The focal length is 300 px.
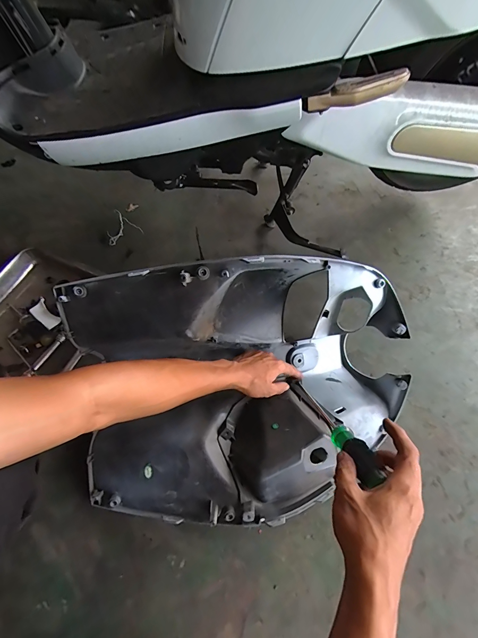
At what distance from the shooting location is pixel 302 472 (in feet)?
1.64

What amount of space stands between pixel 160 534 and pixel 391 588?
40.8 centimetres

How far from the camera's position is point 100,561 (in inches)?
19.97

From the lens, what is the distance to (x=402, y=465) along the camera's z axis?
1.028 ft

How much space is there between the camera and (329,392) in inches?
24.11

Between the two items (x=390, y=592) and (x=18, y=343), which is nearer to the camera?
(x=390, y=592)

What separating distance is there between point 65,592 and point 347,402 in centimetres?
57.2

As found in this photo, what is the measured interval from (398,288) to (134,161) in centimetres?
69.6

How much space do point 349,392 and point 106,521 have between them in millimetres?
506

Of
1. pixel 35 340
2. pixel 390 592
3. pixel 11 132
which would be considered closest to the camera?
pixel 390 592

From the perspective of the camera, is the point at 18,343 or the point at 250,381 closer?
the point at 250,381

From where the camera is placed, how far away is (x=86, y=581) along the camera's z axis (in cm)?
49.7

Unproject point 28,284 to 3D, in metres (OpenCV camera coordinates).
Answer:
(-0.522, -0.087, 0.759)

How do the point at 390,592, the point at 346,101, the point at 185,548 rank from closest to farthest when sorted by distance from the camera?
the point at 390,592, the point at 346,101, the point at 185,548

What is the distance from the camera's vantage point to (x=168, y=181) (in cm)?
64.5

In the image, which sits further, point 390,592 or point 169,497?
point 169,497

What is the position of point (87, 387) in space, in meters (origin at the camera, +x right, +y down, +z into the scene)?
(-0.154, 0.070, 0.309)

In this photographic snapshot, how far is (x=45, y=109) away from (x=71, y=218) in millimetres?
284

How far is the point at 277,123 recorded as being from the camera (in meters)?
0.53

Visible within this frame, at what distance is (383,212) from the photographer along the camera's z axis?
0.91m

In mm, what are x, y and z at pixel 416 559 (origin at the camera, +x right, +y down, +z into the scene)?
(306, 415, 526)

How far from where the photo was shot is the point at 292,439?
1.660ft

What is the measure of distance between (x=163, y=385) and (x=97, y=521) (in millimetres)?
349
